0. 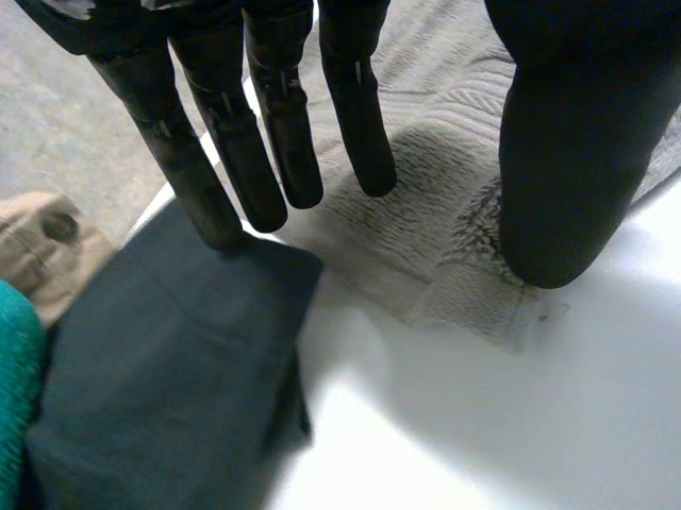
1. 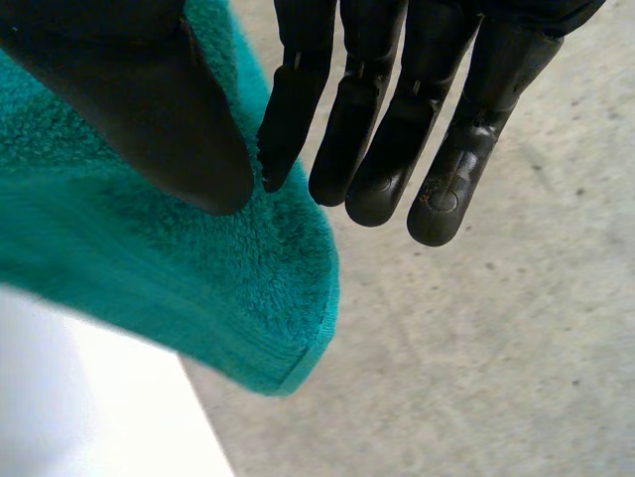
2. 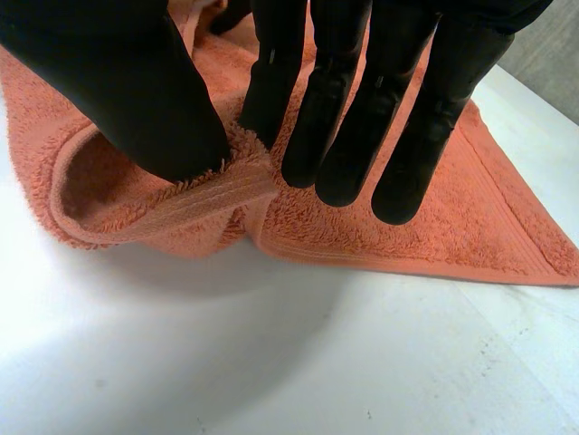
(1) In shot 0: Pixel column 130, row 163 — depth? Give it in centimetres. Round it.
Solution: 58 cm
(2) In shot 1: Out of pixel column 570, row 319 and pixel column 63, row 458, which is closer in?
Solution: Pixel column 63, row 458
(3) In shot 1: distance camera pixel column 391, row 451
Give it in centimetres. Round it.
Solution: 52 cm
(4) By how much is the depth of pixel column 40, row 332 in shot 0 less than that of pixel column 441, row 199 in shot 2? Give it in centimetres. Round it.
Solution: 8 cm
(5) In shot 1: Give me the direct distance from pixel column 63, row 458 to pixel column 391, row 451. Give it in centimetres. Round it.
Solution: 39 cm
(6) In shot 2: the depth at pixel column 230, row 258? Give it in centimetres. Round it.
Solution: 17 cm
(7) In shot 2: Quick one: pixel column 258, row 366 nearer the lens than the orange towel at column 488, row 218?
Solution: Yep
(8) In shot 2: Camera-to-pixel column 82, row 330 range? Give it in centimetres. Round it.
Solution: 13 cm
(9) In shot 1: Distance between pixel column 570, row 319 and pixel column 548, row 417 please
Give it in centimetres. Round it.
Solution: 13 cm
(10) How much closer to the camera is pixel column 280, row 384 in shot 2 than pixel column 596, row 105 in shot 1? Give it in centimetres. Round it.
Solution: 38 cm
